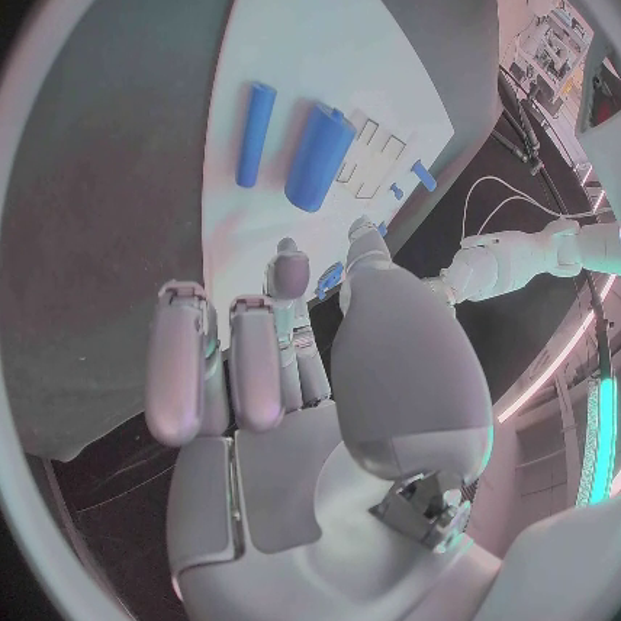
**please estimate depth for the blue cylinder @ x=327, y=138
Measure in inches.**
4.3 inches

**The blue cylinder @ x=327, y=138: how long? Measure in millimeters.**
62 millimeters

